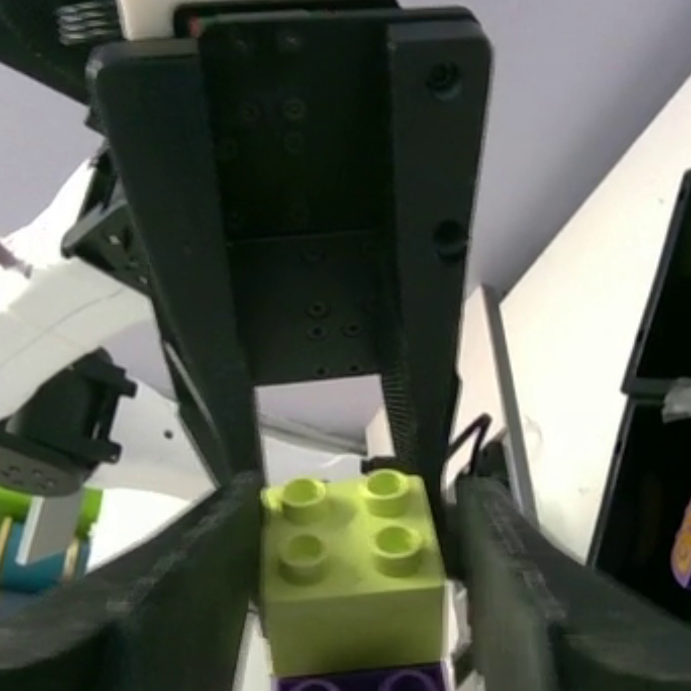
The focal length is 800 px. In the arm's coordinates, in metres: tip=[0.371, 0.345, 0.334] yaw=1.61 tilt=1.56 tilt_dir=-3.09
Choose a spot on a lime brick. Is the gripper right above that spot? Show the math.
Lime brick: pixel (352, 556)
Where the gripper would land: (388, 495)
Offset right in the picture ≈ -0.004 m
Offset up in the picture ≈ -0.013 m
Picture right, in the arm's axes = (cos(yaw), sin(yaw)) = (cos(1.61), sin(1.61)) = (-0.039, 0.999)
Picture up, in the arm's axes = (-sin(yaw), cos(yaw)) = (-0.999, -0.039)
Move = offset right * picture right + offset up * picture up = -0.004 * (-0.039, 0.999) + (-0.013) * (-0.999, -0.039) = (0.013, -0.003) m
Target = tip + move = (0.371, 0.345) + (0.013, -0.003) = (0.384, 0.342) m
Distance to move = sqrt(0.013^2 + (-0.003)^2) = 0.013 m
Lined up (within 0.02 m)? 0.013 < 0.02, so yes
